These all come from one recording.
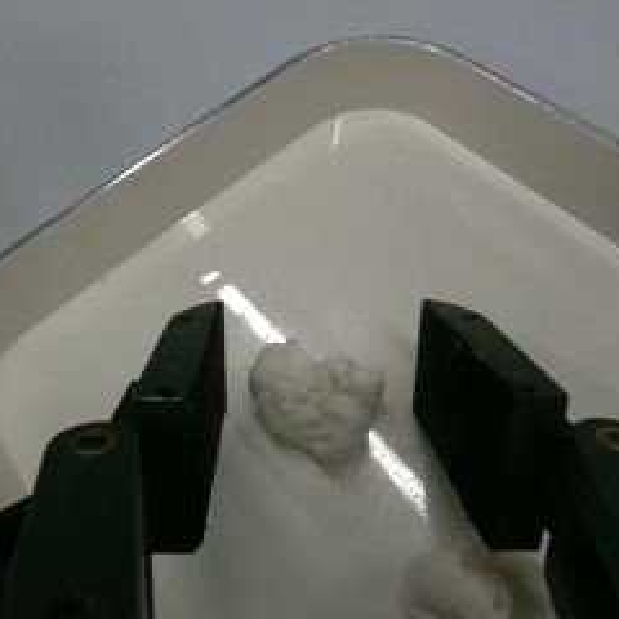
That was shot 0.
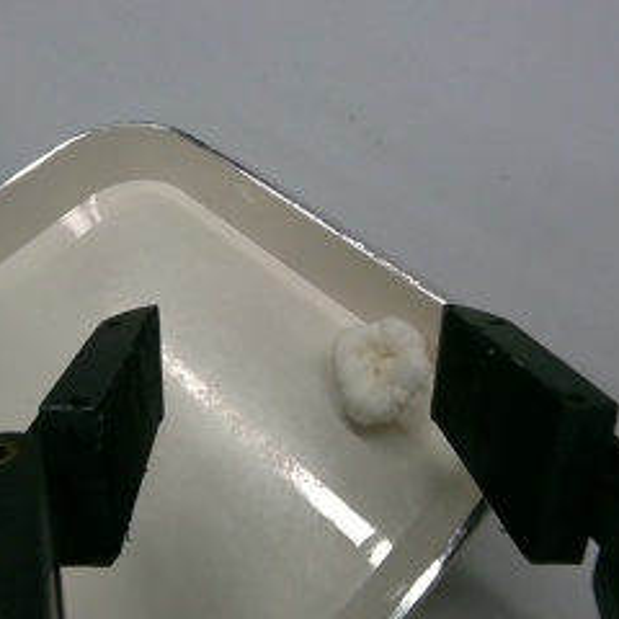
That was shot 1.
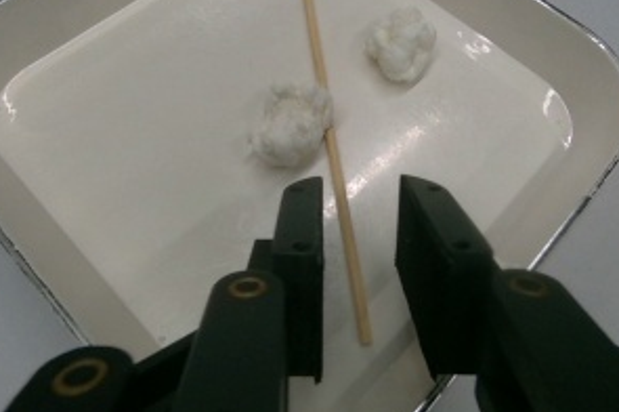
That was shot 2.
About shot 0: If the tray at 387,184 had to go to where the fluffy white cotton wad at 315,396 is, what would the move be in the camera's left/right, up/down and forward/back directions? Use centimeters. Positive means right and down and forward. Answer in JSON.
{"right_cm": -2.1, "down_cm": 4.7, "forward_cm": -3.9}

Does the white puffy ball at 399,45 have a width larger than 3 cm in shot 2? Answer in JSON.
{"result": false}

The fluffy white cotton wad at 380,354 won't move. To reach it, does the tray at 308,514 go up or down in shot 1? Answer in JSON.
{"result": "up"}

